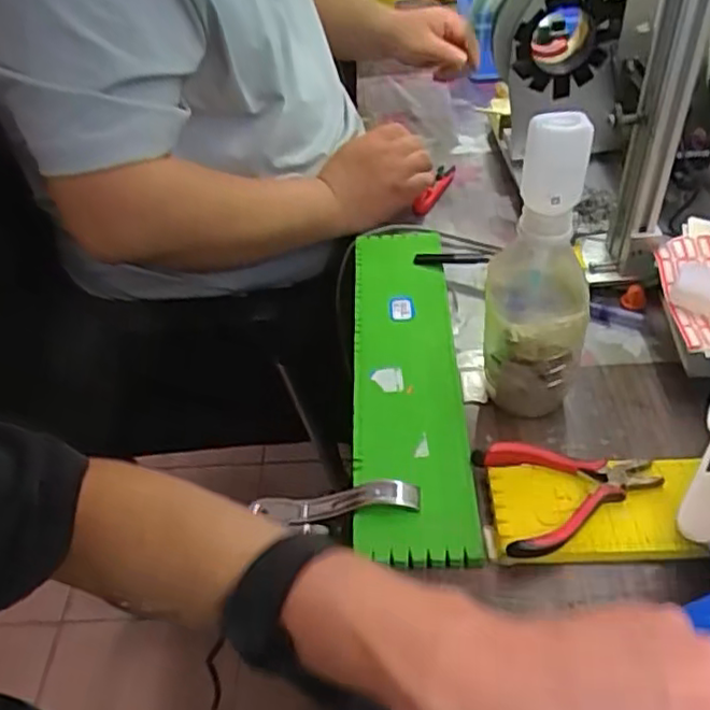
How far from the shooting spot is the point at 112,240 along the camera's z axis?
0.579m

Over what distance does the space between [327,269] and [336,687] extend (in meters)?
0.524

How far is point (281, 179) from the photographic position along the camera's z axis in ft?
2.315

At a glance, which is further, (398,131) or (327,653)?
(398,131)

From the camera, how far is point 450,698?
0.802ft

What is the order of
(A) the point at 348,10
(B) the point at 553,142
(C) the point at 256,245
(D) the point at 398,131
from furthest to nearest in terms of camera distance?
(A) the point at 348,10 → (D) the point at 398,131 → (C) the point at 256,245 → (B) the point at 553,142

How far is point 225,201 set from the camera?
2.010 ft

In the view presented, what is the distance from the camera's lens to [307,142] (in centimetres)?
76.5

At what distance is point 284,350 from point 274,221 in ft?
0.470

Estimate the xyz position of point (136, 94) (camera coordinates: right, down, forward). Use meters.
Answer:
(-0.168, -0.200, 0.533)

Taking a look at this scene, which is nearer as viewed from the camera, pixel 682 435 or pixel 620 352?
pixel 682 435

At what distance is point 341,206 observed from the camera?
727 mm

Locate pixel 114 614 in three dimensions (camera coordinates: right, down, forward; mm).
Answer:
(-403, 435, 1167)

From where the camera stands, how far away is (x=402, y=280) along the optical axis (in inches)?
25.40

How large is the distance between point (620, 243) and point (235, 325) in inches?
15.21

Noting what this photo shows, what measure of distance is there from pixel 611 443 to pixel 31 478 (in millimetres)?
378

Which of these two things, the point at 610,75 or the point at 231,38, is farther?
the point at 610,75

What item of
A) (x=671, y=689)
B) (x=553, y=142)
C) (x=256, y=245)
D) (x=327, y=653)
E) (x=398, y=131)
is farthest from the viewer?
(x=398, y=131)

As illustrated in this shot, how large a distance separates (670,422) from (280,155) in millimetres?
458

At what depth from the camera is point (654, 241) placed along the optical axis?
22.67 inches

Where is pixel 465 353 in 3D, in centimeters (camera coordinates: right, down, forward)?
(9.3, -0.1, 58.5)

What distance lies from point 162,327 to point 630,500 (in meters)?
0.492

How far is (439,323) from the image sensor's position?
60.4 centimetres
